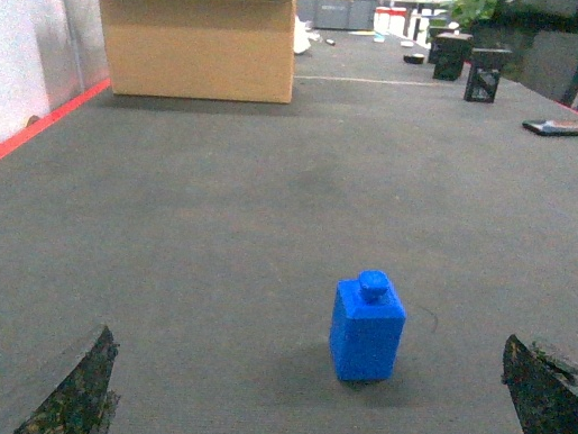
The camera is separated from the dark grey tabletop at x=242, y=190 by 69.0 cm.
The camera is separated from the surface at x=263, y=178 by 74.0 cm.
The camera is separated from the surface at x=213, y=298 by 45.2 cm.
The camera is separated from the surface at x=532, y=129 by 106.8 cm.
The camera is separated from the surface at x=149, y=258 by 51.3 cm.
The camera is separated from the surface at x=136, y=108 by 107.4 cm.
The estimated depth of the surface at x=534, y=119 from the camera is 116.6 cm.
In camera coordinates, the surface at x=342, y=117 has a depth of 109.0 cm.
